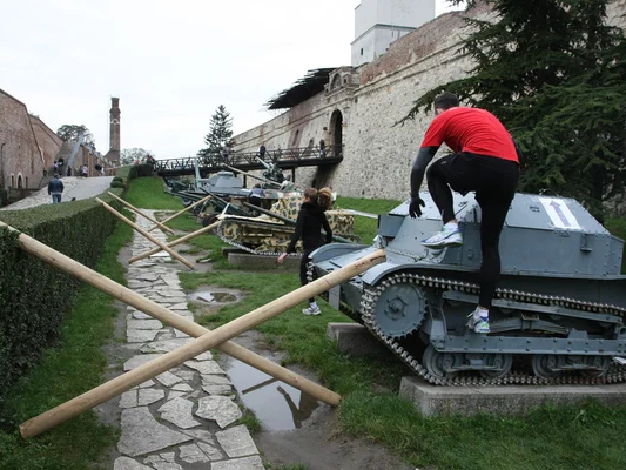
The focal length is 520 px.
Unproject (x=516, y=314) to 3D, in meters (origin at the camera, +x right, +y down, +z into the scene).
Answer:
(1.70, 0.66, 4.42)

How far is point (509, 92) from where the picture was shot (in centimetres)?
941

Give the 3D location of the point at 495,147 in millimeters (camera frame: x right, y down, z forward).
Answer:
(1279, -615, 3707)

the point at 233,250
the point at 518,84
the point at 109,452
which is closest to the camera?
the point at 109,452

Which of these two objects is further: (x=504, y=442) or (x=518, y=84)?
(x=518, y=84)

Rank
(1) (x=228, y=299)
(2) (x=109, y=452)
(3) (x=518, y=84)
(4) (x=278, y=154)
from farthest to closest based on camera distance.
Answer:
1. (4) (x=278, y=154)
2. (3) (x=518, y=84)
3. (1) (x=228, y=299)
4. (2) (x=109, y=452)

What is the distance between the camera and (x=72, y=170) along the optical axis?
42.8 metres

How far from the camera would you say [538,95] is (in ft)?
27.2

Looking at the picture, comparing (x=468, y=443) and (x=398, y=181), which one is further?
(x=398, y=181)

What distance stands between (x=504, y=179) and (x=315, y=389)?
210 centimetres

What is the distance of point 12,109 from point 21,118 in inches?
82.3

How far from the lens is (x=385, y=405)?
13.3 feet

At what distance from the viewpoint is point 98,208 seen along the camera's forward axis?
1091 centimetres

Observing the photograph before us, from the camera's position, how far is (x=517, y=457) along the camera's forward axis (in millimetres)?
3498

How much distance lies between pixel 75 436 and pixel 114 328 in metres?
2.83

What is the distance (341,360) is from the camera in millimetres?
5183

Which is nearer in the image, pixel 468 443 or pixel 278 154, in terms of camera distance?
pixel 468 443

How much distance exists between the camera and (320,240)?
7026mm

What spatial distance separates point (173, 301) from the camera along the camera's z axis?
7.60 m

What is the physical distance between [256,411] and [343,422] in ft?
2.58

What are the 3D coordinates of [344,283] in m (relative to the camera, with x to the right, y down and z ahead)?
(0.29, 0.45, 4.77)

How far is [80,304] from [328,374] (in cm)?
372

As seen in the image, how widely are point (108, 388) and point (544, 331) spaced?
138 inches
